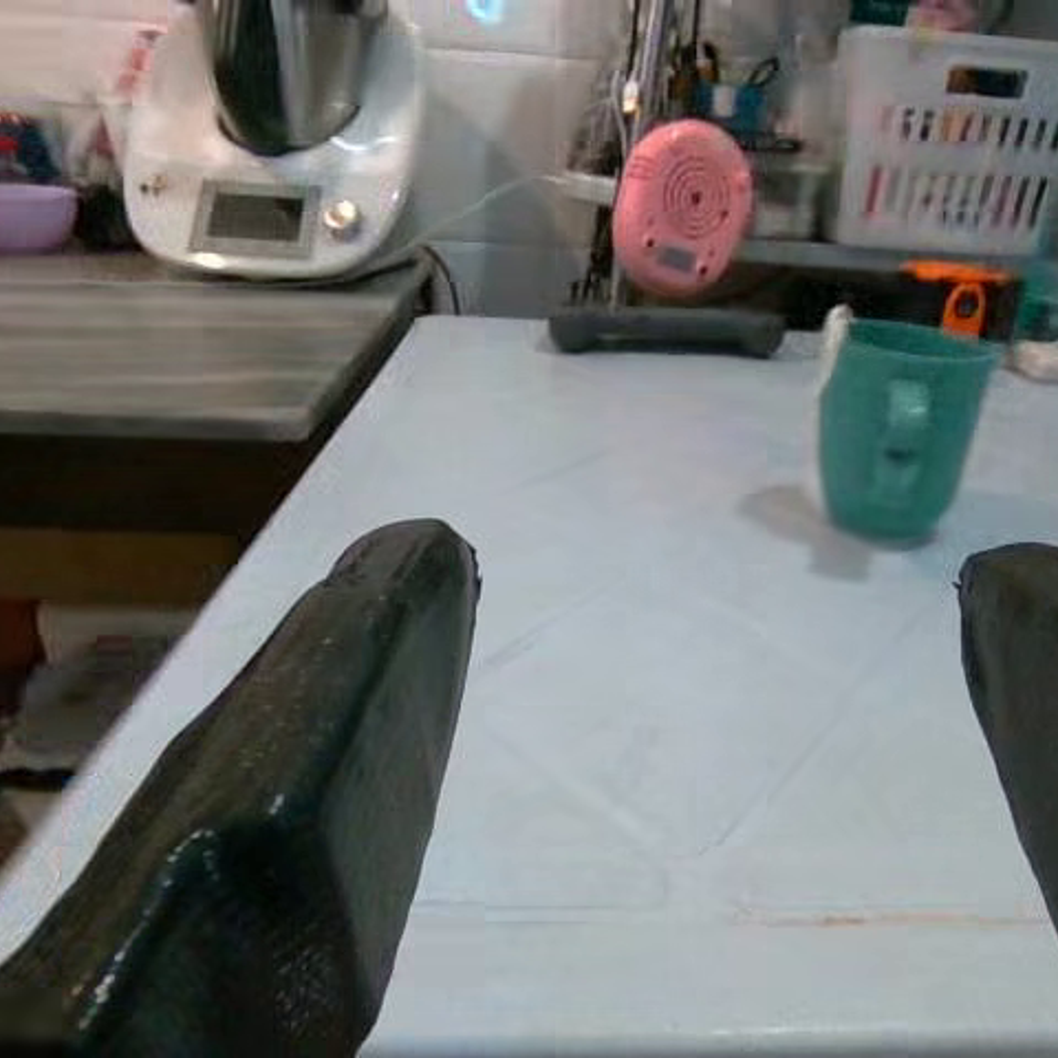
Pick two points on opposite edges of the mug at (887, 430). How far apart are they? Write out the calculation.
Physical size ≈ 6.8 cm
Edge pixels: (819, 418), (968, 446)
Apparent size = sqrt((968 - 819)^2 + (446 - 418)^2) = 152 px
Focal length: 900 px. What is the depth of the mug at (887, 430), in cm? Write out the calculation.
Distance from the camera = focal length * physical size / apparent size = 900 * 6.8 / 152 = 40.3 cm
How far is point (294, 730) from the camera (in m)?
0.06
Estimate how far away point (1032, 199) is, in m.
0.84
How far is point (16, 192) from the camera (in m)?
0.99
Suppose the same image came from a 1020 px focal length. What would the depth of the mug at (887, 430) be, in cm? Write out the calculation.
Distance from the camera = focal length * physical size / apparent size = 1020 * 6.8 / 152 = 45.6 cm
